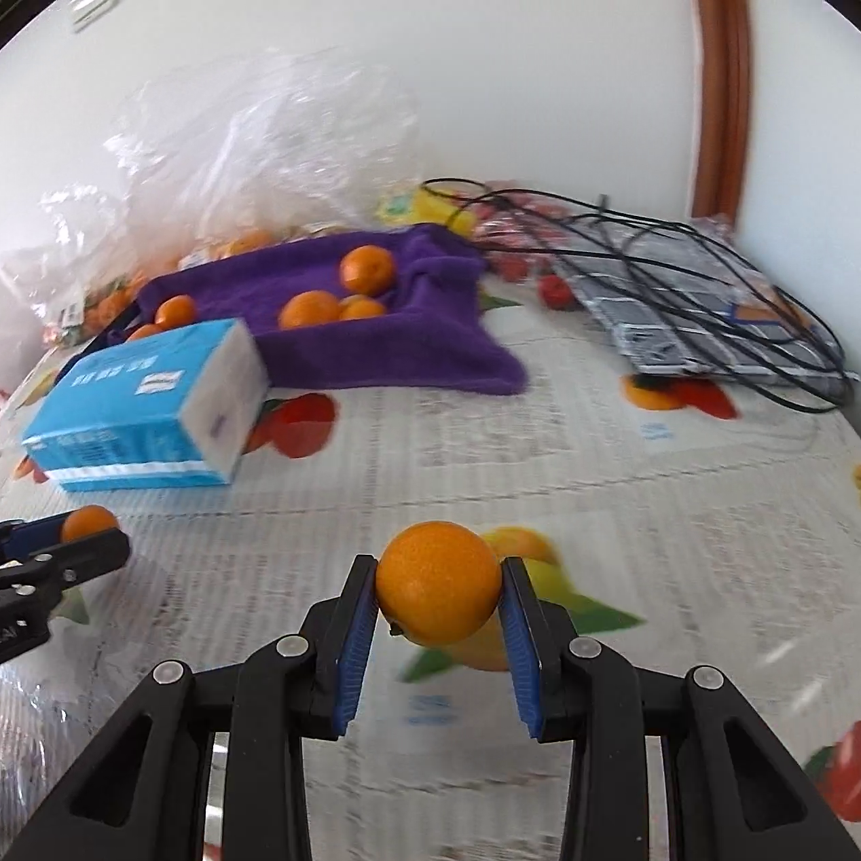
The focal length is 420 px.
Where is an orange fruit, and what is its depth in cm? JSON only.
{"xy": [439, 577], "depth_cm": 9.9}
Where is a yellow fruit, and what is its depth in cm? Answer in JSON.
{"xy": [507, 540], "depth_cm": 16.9}
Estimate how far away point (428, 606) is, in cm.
9.8
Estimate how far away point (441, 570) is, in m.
0.101
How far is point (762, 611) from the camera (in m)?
0.127
